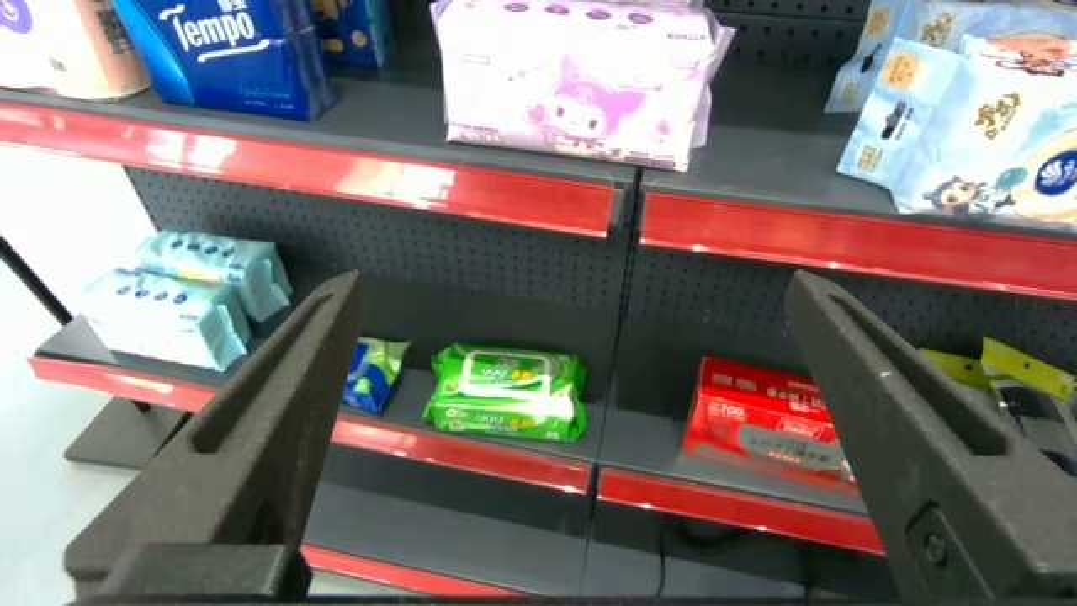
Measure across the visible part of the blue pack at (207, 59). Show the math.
Actual span ~ 15.0 cm
Edges: (143, 59), (322, 59)
Span in pixels = 322 - 143 = 179 px
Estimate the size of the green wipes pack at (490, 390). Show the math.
Actual span ~ 17.3 cm
Edges: (437, 385), (578, 399)
Span in pixels = sqrt((578 - 437)**2 + (399 - 385)**2) = 142 px
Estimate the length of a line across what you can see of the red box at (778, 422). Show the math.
Actual span ~ 12.4 cm
Edges: (767, 472), (789, 375)
Span in pixels = sqrt((789 - 767)**2 + (472 - 375)**2) = 99 px
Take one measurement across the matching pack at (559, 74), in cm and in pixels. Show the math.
Actual span ~ 19.4 cm
Edges: (444, 62), (709, 91)
Span in pixels = sqrt((709 - 444)**2 + (91 - 62)**2) = 267 px
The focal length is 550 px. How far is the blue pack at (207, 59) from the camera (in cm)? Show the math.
Depth = focal length * actual span / span in pixels = 550 * 15.0 / 179 = 46.1 cm
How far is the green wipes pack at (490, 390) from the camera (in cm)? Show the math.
Depth = focal length * actual span / span in pixels = 550 * 17.3 / 142 = 67.0 cm
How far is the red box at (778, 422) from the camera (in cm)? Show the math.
Depth = focal length * actual span / span in pixels = 550 * 12.4 / 99 = 68.9 cm
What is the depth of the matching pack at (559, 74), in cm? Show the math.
Depth = focal length * actual span / span in pixels = 550 * 19.4 / 267 = 40.0 cm
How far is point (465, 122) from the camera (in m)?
0.430
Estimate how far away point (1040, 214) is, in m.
0.376
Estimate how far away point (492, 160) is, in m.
0.421
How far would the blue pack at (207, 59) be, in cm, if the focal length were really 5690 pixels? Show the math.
Depth = focal length * actual span / span in pixels = 5690 * 15.0 / 179 = 476.8 cm
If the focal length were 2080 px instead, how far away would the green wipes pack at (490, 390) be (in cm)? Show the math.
Depth = focal length * actual span / span in pixels = 2080 * 17.3 / 142 = 253.4 cm
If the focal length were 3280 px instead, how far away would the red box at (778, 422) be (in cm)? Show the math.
Depth = focal length * actual span / span in pixels = 3280 * 12.4 / 99 = 410.8 cm
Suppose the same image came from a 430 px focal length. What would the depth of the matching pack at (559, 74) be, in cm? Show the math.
Depth = focal length * actual span / span in pixels = 430 * 19.4 / 267 = 31.2 cm
